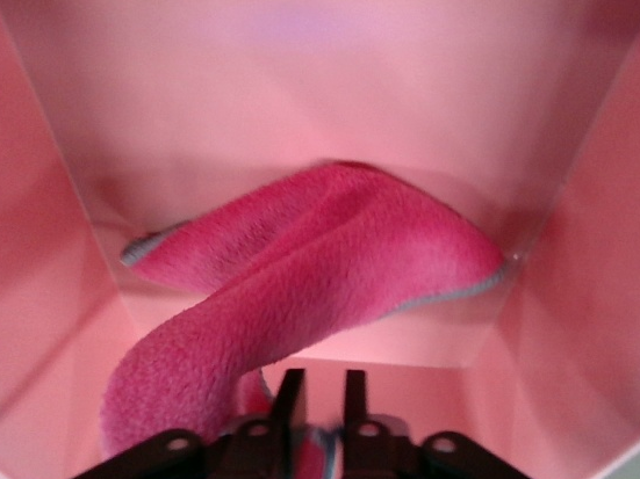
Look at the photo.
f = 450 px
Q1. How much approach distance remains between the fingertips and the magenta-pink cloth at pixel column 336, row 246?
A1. The magenta-pink cloth at pixel column 336, row 246: 2.0 centimetres.

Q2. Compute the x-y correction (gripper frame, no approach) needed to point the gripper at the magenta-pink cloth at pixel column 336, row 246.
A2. It's 0.2 centimetres right and 5.3 centimetres up.

